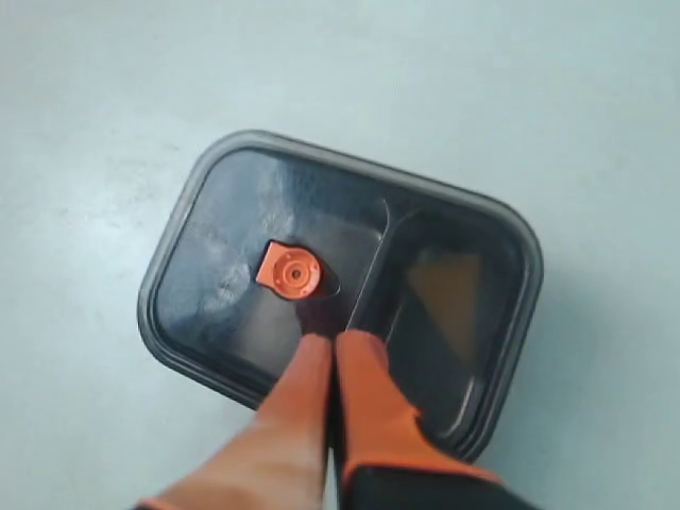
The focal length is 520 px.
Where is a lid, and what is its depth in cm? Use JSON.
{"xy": [224, 256], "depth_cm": 38.1}
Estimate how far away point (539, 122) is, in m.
0.381
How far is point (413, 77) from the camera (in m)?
0.417
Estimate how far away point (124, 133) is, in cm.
46.8
